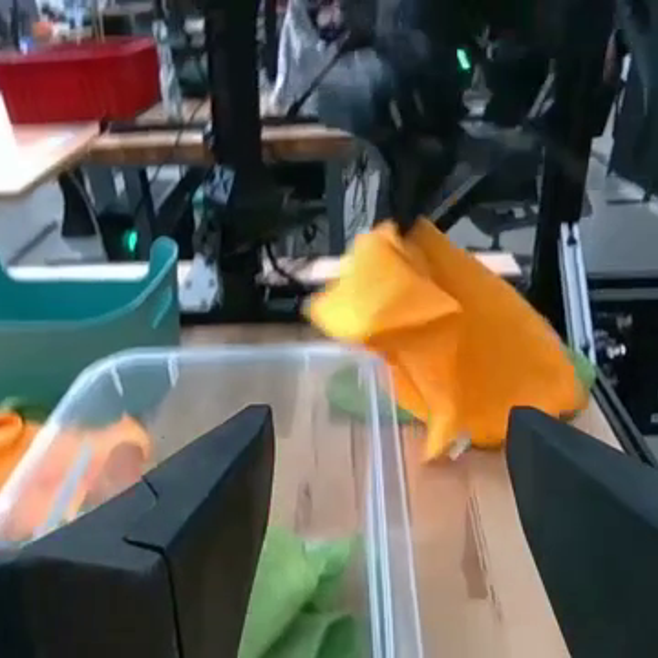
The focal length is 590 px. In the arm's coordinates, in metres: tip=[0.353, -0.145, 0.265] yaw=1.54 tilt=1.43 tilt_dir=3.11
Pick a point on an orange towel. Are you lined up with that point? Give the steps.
Orange towel: pixel (459, 348)
Going straight down, the gripper lands: below the picture
Offset right in the picture ≈ 0.082 m
Offset up in the picture ≈ 0.356 m
Picture right, in the arm's axes = (cos(yaw), sin(yaw)) = (cos(1.54), sin(1.54)) = (0.031, 1.000)
Picture up, in the arm's axes = (-sin(yaw), cos(yaw)) = (-1.000, 0.031)
Move = offset right × picture right + offset up × picture up = 0.082 × (0.031, 1.000) + 0.356 × (-1.000, 0.031) = (-0.353, 0.093) m
New position = tip + move = (0.353, -0.145) + (-0.353, 0.093) = (0.000, -0.052) m
Distance to move = √((-0.353)² + 0.093²) = 0.365 m
Lined up (within 0.02 m)? 0.365 ≥ 0.02, so no
